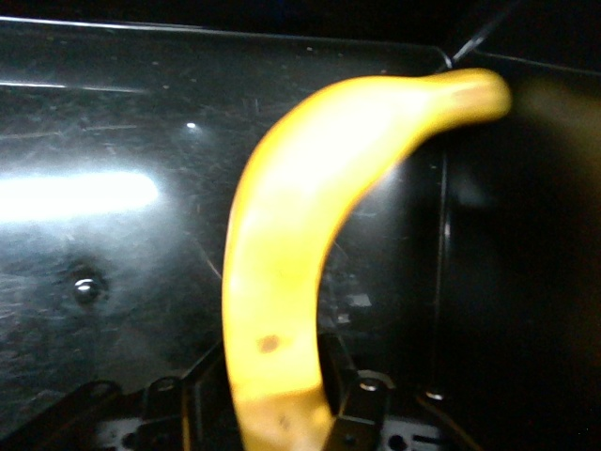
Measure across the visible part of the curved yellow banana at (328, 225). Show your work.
Real size ≈ 12.5 cm
Edges: (233, 398), (409, 78)
Size in pixels = √((409 − 233)² + (398 − 78)²) = 365 px
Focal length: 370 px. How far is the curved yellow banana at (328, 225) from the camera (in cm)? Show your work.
Distance from the camera = focal length × real size ÷ size in pixels = 370 × 12.5 ÷ 365 = 12.7 cm
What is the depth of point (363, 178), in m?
0.125
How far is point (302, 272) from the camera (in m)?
0.122
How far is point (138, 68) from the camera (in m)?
0.146
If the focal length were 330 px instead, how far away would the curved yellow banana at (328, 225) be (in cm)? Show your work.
Distance from the camera = focal length × real size ÷ size in pixels = 330 × 12.5 ÷ 365 = 11.3 cm
